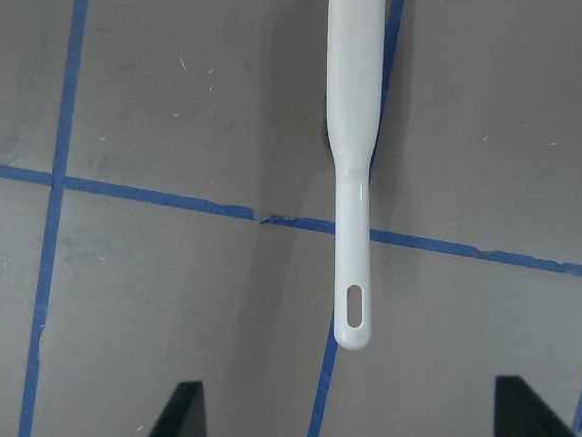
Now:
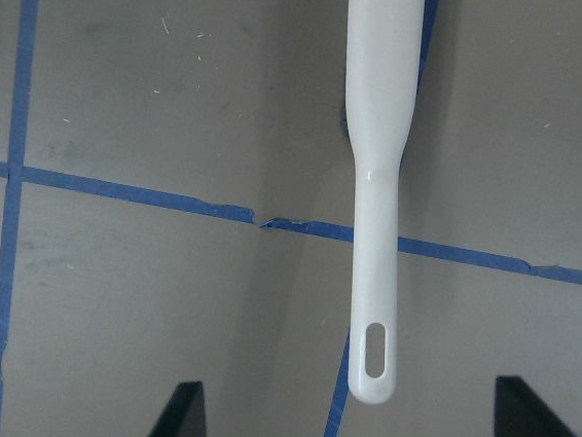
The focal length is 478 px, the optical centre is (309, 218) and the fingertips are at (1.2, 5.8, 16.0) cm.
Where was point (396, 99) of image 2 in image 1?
[367, 112]
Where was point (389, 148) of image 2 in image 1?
[361, 151]
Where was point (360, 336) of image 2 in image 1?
[342, 296]
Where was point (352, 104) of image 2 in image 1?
[331, 119]
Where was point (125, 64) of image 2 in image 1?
[151, 92]
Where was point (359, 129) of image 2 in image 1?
[337, 138]
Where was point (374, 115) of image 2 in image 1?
[350, 126]
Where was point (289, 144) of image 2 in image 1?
[282, 156]
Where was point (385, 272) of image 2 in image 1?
[361, 248]
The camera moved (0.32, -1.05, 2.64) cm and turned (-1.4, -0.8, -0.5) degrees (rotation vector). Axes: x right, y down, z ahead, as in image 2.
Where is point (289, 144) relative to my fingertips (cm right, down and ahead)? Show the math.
In image 1: (282, 156)
Lens distortion: small
Corrected for the turn = (282, 156) rotated by (1.4, 0.8, 0.5) degrees = (289, 144)
Disparity in x = 289 − 289 = 0 px, too small to triangulate
Depth ≈ 30.7 cm
Right of the camera = (x − centre x) × depth / focal length = (289 − 309) × 30.7 / 478 = -1.3 cm
Down from the camera = (y − centre y) × depth / focal length = (144 − 218) × 30.7 / 478 = -4.8 cm
Offset = (right, down, depth) − fingertips = (-1.3, -4.8, 30.7) − (1.2, 5.8, 16.0) = (-2.5, -10.6, 14.7) cm
Between the fingers? no
